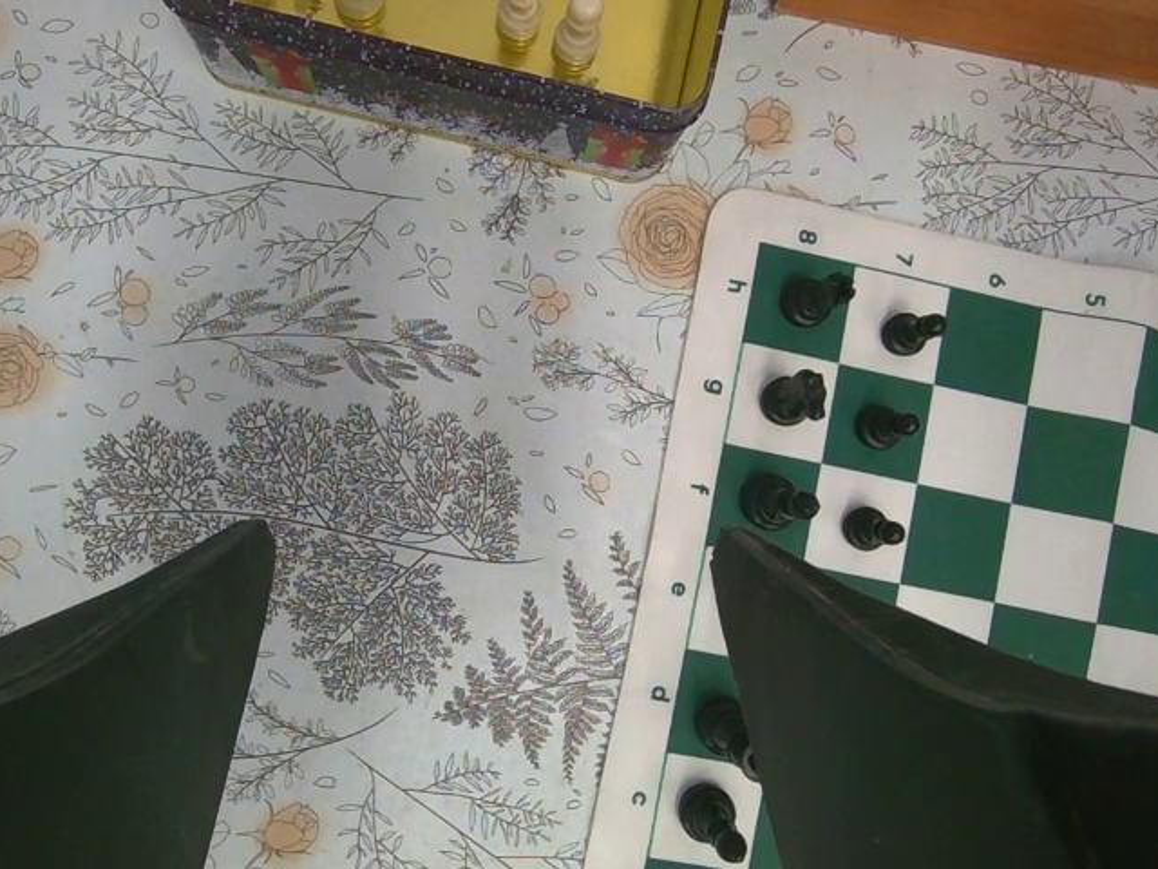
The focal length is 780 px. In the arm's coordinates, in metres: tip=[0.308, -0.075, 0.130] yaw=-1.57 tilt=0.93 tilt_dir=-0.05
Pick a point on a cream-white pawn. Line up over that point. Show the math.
Cream-white pawn: pixel (574, 46)
Going straight down, the gripper lands at: (475, 516)
Offset right in the image ≈ 0.033 m
Offset up in the image ≈ 0.162 m
Image right, in the arm's axes = (cos(yaw), sin(yaw)) = (cos(-1.57), sin(-1.57)) = (0.001, -1.000)
Image up, in the arm's axes = (-sin(yaw), cos(yaw)) = (1.000, 0.001)
Move = offset right * image right + offset up * image up = 0.033 * (0.001, -1.000) + 0.162 * (1.000, 0.001) = (0.162, -0.033) m
Target = tip + move = (0.308, -0.075) + (0.162, -0.033) = (0.470, -0.108) m
Distance to move = sqrt(0.162^2 + (-0.033)^2) = 0.165 m
Lined up to begin with (within 0.02 m)? 0.165 >= 0.02, so no
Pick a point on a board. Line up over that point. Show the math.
Board: pixel (1075, 487)
Going straight down, the gripper lands at: (475, 516)
Offset right in the image ≈ 0.221 m
Offset up in the image ≈ 0.010 m
Image right, in the arm's axes = (cos(yaw), sin(yaw)) = (cos(-1.57), sin(-1.57)) = (0.001, -1.000)
Image up, in the arm's axes = (-sin(yaw), cos(yaw)) = (1.000, 0.001)
Move = offset right * image right + offset up * image up = 0.221 * (0.001, -1.000) + 0.010 * (1.000, 0.001) = (0.010, -0.221) m
Target = tip + move = (0.308, -0.075) + (0.010, -0.221) = (0.318, -0.296) m
Distance to move = sqrt(0.010^2 + (-0.221)^2) = 0.221 m
Lined up to begin with (within 0.02 m)? 0.221 >= 0.02, so no
